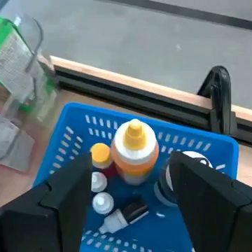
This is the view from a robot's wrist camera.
move needed by the fingertips to reach the bin among small white bottles at column 99, row 192, gripper frame
=> left: 2.5 cm, down: 8.1 cm, forward: 8.7 cm
Tell me the gap between the fingertips and the orange-yellow squeeze bottle at column 134, row 150.
=> 4.4 cm
how far forward along the approach axis is the blue bin at column 67, row 126 relative to the finger tips
=> 10.5 cm
How much lateral travel brings the tool tip in line with the blue bin at column 67, row 126?
=> left: 5.5 cm
